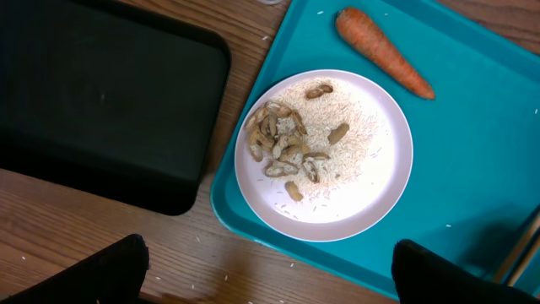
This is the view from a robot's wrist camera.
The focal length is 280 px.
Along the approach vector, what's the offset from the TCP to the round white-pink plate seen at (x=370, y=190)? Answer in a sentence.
The approach depth from the fingertips to the round white-pink plate seen at (x=370, y=190) is about 0.189 m.
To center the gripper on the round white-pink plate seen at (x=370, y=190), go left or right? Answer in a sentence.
Horizontally, the round white-pink plate seen at (x=370, y=190) is offset from the gripper to the right.
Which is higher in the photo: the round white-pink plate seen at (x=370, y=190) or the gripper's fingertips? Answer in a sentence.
The round white-pink plate seen at (x=370, y=190) is higher in the photo.
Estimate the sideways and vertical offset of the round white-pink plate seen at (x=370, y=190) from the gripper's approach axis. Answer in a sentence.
Aligning the claw with the round white-pink plate seen at (x=370, y=190) in the end effector's frame takes 0.113 m to the right and 0.102 m down.
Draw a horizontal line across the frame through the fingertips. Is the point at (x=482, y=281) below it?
Yes.
